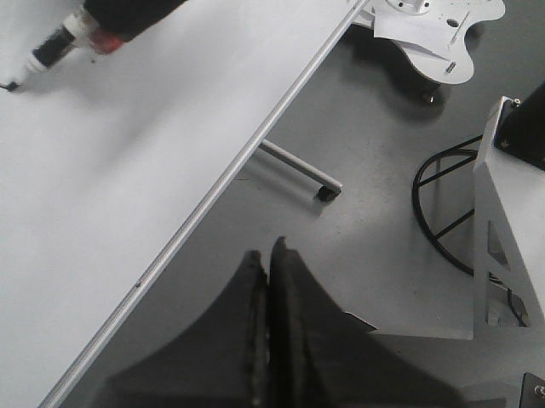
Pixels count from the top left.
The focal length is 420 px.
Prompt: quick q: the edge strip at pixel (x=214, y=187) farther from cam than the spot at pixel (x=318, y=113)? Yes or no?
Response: no

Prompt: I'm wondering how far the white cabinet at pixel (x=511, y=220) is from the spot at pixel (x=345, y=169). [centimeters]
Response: ~96.0 centimeters

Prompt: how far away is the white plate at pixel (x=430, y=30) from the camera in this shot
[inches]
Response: ~63.9 inches

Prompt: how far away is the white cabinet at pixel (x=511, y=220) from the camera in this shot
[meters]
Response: ~0.455 meters

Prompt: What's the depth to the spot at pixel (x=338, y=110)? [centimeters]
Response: ~153.5 centimeters

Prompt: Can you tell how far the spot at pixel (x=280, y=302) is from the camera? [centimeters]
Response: ~10.1 centimeters

